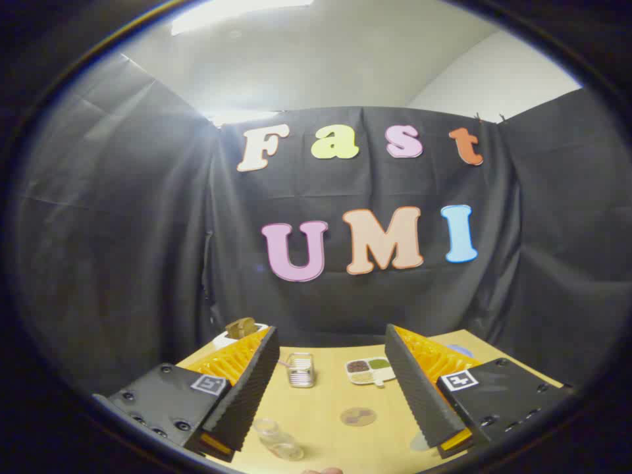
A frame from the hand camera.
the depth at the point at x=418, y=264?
Estimated at 0.851 m.
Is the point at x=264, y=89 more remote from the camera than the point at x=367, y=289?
Yes
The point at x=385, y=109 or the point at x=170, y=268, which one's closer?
The closer one is the point at x=170, y=268.
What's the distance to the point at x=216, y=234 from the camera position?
The depth is 0.984 m.
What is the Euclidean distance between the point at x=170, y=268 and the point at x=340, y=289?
Close to 0.752 m.
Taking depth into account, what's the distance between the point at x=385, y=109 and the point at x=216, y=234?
approx 1.212 m
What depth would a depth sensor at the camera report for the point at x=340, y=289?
Roughly 0.887 m.
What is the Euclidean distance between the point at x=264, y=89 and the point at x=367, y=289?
Around 2.011 m.
